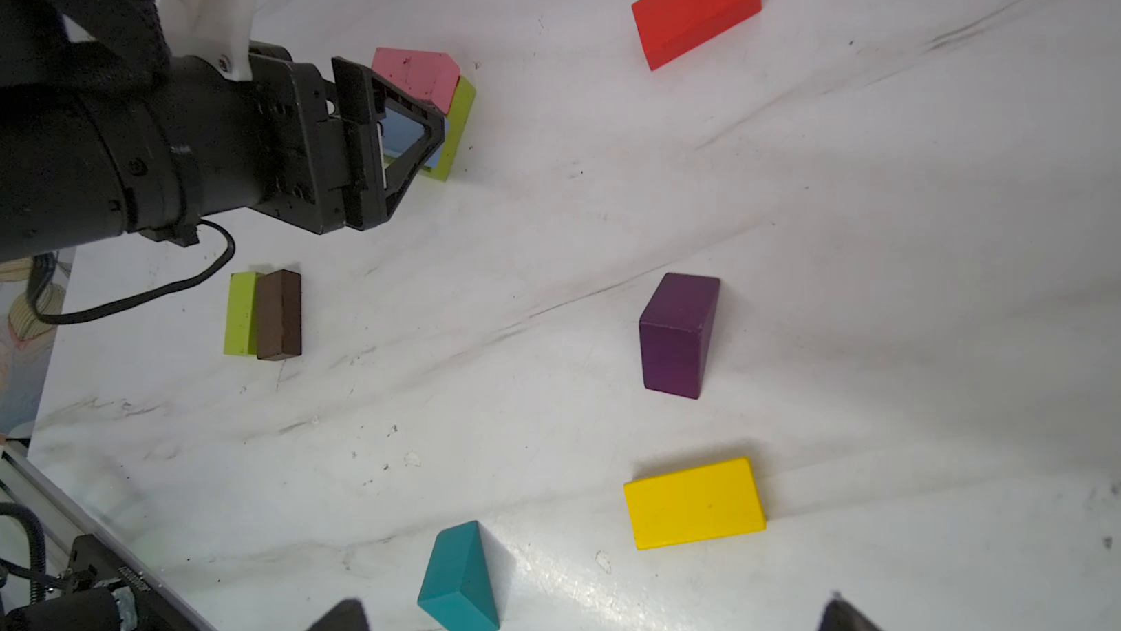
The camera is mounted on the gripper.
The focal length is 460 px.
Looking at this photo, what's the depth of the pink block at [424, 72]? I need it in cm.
The depth is 28.1 centimetres.
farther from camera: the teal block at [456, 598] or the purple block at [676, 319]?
The teal block is farther.
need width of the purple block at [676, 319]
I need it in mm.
About 32 millimetres across.
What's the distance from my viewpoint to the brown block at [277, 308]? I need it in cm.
Approximately 34.0 centimetres.
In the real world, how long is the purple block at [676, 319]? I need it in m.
Around 0.056 metres long.
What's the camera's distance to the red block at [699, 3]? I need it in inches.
Estimated at 9.2 inches.
